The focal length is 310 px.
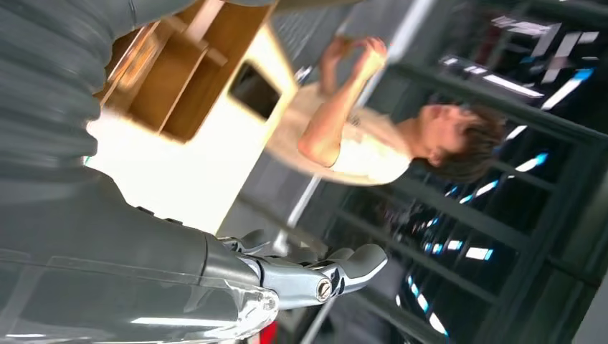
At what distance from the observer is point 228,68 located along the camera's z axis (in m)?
0.347

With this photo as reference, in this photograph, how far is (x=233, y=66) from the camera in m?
0.346
